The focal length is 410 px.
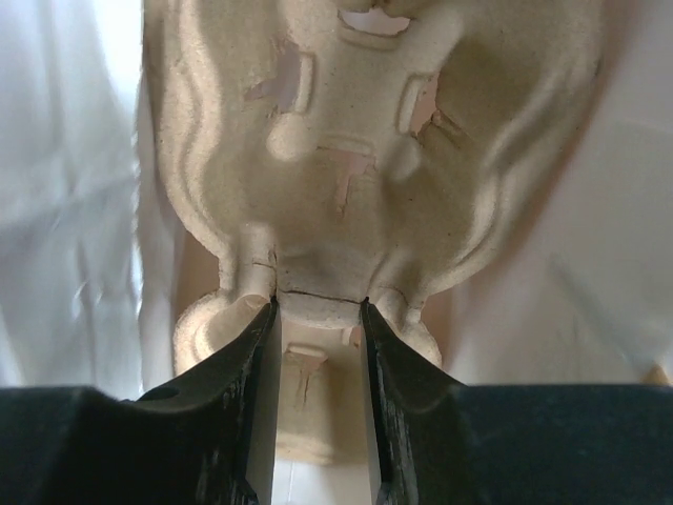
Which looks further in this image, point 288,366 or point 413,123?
point 288,366

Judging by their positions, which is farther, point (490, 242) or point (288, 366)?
point (288, 366)

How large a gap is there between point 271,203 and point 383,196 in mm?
37

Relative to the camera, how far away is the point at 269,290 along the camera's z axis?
14.4cm

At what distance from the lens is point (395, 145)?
13.3cm

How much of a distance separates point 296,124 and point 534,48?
6.9 centimetres

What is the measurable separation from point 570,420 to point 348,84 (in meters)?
0.114

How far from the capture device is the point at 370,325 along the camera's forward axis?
11.5cm

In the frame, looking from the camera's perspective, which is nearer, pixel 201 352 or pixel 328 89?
pixel 328 89

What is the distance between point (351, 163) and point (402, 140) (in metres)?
0.018

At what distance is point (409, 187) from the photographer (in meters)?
0.136

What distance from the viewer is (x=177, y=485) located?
0.179 feet

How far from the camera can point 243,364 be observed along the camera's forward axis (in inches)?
3.46

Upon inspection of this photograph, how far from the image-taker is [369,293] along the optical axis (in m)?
0.140

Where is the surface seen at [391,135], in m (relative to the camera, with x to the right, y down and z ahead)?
(0.017, -0.038, 0.132)

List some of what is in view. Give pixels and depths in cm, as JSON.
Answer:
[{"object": "carrier", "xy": [368, 158], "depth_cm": 13.6}]

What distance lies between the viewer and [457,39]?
0.365ft

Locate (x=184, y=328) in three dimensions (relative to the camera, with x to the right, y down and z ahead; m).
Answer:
(-0.056, 0.027, 0.148)
